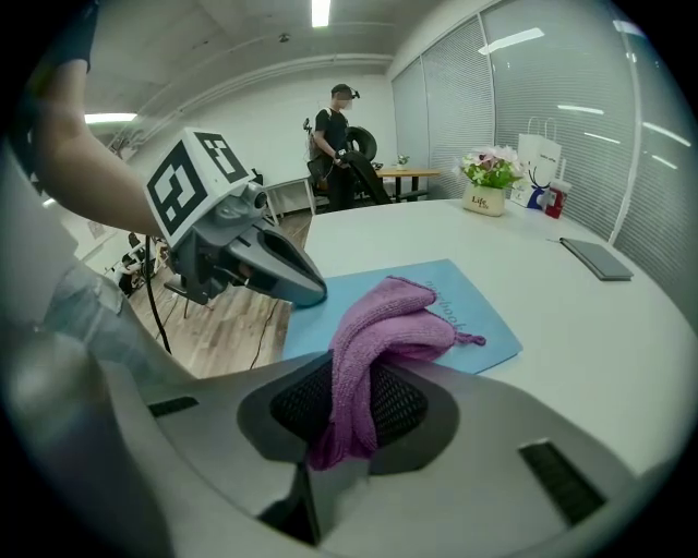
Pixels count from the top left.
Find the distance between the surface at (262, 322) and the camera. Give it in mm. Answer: 1241 mm.
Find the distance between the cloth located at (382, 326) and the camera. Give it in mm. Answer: 96 mm.
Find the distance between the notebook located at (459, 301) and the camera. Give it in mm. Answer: 158 mm.
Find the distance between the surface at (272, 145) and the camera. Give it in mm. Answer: 2569 mm.
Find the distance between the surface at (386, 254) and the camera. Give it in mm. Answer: 263 mm.
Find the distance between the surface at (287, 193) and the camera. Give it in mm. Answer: 3179 mm.
